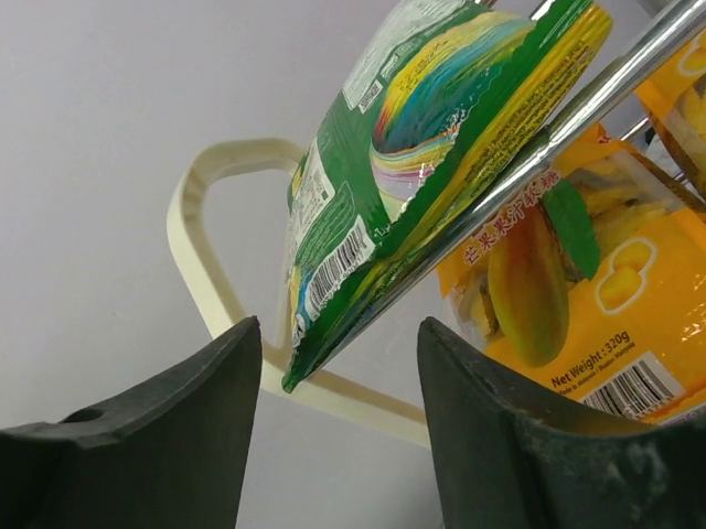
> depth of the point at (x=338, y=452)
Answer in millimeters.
517
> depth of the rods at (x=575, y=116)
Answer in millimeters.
120
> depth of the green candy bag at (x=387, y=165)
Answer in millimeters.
149
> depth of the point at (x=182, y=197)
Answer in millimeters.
219
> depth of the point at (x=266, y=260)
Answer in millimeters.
446
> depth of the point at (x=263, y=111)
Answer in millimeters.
421
